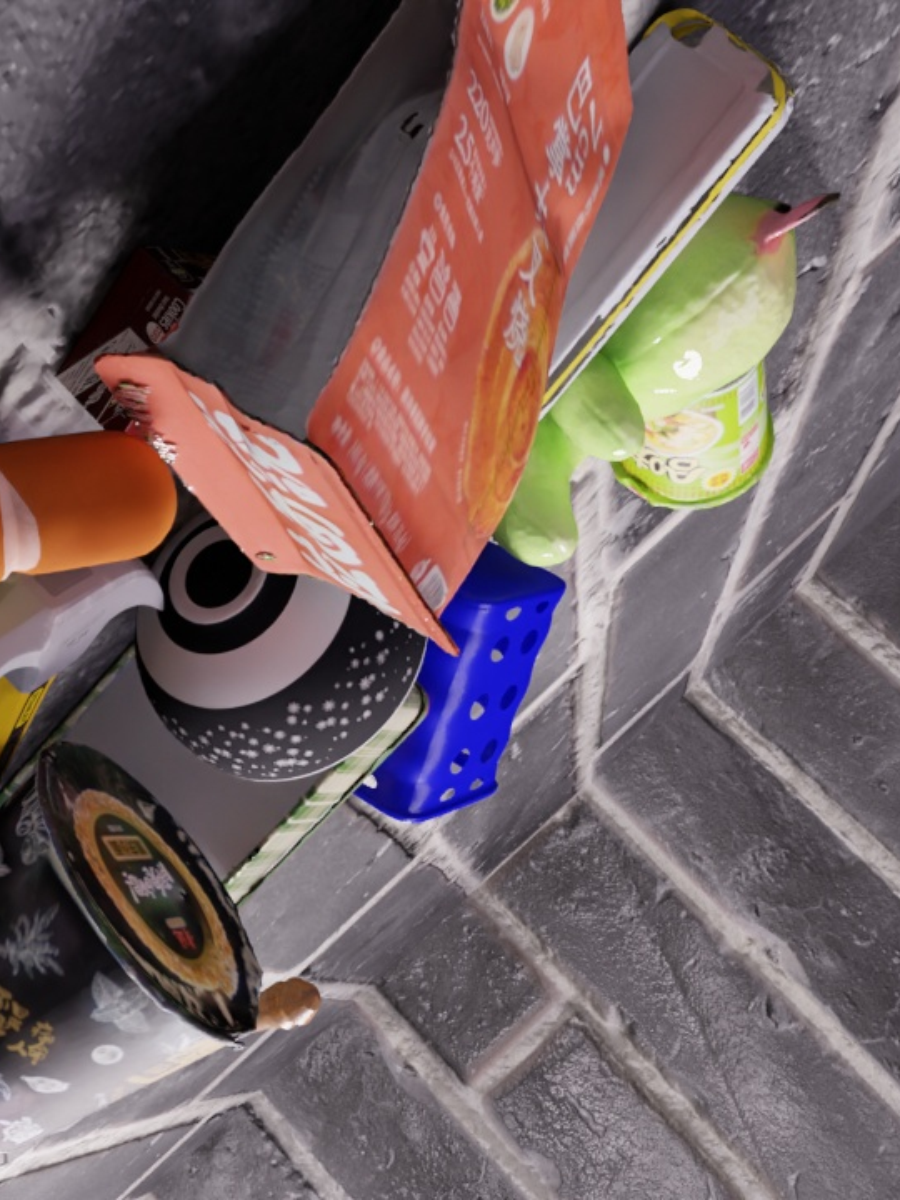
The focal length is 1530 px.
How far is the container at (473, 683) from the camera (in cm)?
71.9
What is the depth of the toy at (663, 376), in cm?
69.0
